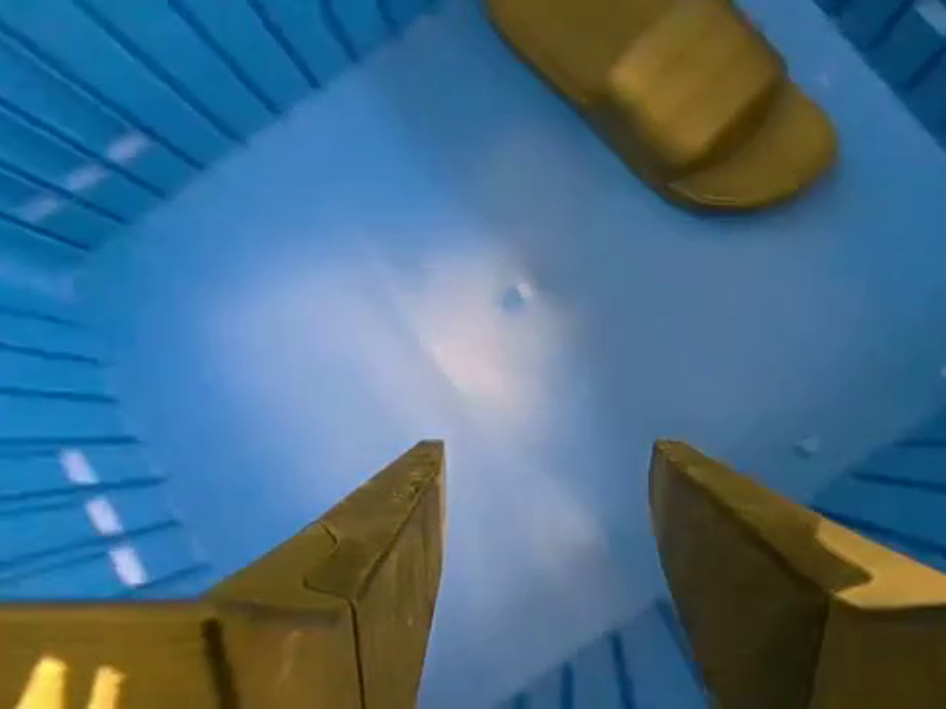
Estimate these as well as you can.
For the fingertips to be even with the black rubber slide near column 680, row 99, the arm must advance 25.7 cm.
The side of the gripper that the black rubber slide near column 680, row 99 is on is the right.
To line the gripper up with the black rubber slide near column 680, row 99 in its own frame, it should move 8.7 cm right and 6.5 cm up.
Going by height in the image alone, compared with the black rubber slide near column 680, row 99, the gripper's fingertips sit lower.
